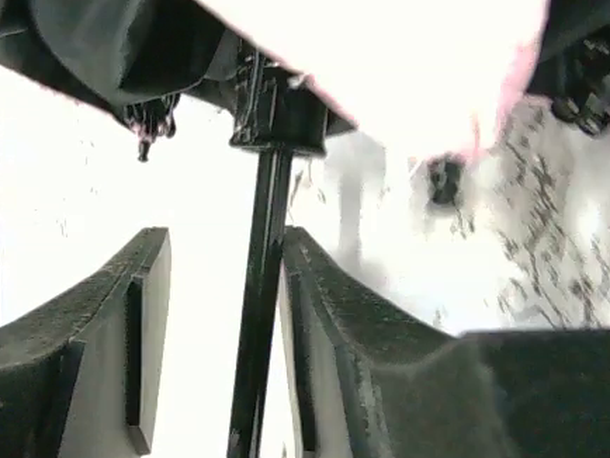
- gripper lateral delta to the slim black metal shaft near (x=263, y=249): 10 mm to the right
